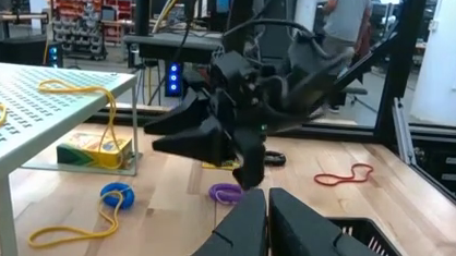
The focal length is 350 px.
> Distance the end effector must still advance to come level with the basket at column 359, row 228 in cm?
Approximately 22 centimeters
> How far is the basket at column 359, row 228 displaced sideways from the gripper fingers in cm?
12 centimeters right
